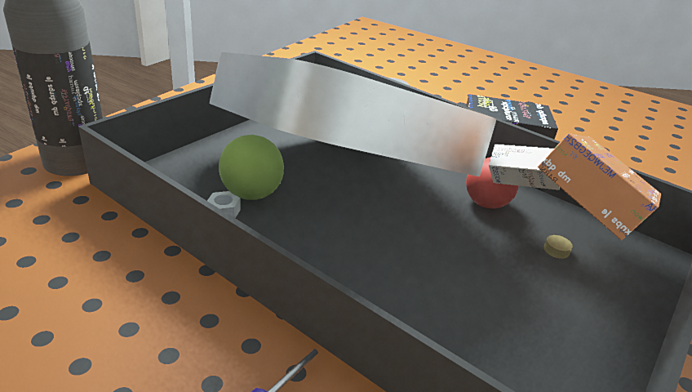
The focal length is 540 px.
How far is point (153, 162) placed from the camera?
0.683m

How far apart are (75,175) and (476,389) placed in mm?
521

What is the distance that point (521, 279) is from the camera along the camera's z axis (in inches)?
22.21

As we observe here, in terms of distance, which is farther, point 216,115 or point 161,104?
point 216,115

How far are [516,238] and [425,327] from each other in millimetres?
191

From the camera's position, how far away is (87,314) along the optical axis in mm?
474

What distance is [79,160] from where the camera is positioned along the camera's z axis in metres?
0.639

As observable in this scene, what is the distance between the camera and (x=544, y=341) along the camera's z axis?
496 mm

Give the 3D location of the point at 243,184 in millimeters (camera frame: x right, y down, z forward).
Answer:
(-111, -13, 587)

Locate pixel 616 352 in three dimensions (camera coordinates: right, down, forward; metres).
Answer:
(0.247, 0.143, 0.493)

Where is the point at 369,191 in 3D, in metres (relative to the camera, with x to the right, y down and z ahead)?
(0.029, -0.006, 0.675)

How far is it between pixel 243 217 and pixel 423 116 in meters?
0.235

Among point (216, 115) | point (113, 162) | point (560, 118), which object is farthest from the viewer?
point (560, 118)

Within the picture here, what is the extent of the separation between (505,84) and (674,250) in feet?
1.618

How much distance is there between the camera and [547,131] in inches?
29.29

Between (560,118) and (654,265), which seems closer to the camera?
(654,265)

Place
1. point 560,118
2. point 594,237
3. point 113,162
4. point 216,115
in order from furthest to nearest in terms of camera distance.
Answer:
point 560,118, point 216,115, point 594,237, point 113,162

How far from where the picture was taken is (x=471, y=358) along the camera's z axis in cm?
47.1

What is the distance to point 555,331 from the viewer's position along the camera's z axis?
1.664 feet

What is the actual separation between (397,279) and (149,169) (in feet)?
0.891

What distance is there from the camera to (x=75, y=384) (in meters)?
0.417

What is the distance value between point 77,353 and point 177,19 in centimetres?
166.7
